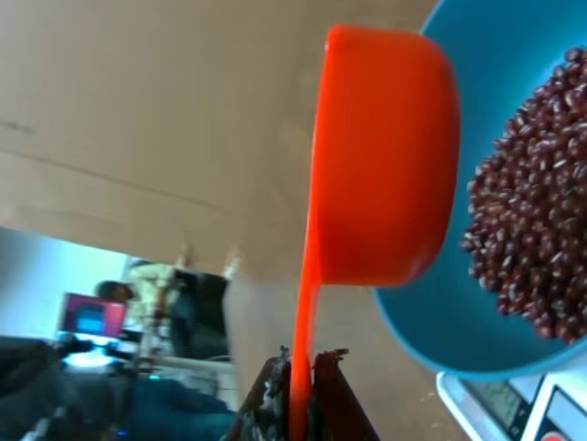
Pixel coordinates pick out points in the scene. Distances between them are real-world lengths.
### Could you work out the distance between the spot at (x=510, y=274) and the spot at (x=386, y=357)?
~19.7 centimeters.

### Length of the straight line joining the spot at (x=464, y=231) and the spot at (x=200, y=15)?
~76.1 centimeters.

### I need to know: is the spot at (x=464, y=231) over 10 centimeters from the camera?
Yes.

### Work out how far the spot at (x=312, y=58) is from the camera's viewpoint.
~80.3 centimeters.

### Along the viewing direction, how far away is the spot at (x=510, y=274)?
~19.9 centimeters.

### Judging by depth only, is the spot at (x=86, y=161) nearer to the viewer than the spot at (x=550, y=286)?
No.

